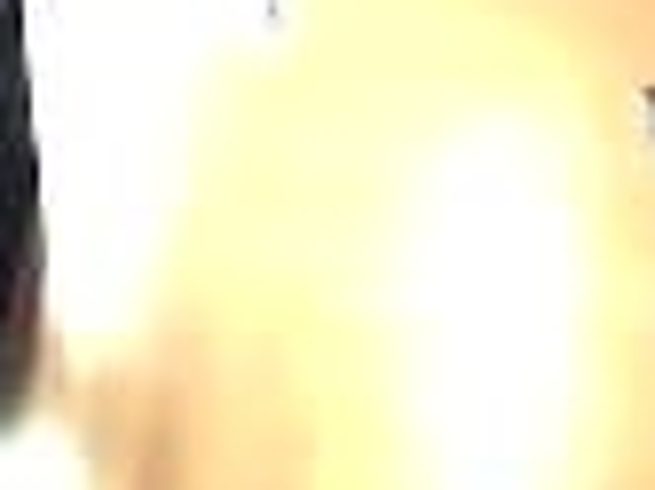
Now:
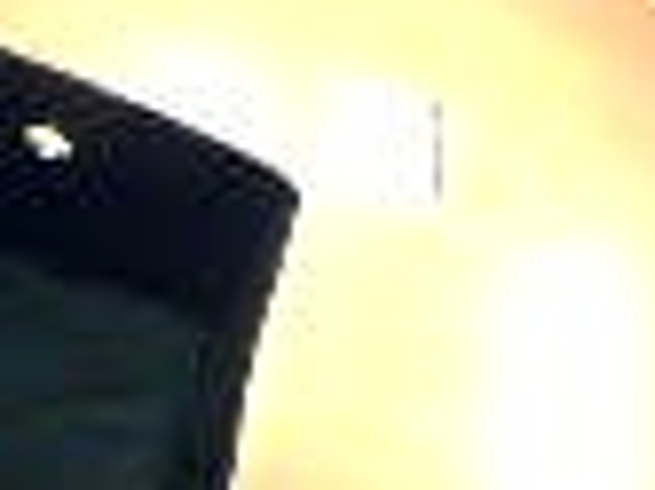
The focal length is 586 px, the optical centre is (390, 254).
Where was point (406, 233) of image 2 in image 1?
[250, 70]
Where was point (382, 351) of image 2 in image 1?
[223, 187]
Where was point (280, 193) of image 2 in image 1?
out of view
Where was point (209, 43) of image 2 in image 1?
out of view
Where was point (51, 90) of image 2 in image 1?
out of view
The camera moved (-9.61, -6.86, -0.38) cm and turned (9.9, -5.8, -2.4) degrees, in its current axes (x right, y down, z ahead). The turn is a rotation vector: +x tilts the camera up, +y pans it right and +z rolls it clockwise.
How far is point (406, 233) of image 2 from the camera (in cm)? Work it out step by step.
Same point in image 1: (250, 70)
Lens distortion: too large to triangulate
Estimated depth ≈ 63.2 cm
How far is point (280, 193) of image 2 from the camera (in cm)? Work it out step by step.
Same point in image 1: out of view, so can't triangulate
Estimated depth ≈ 27.9 cm
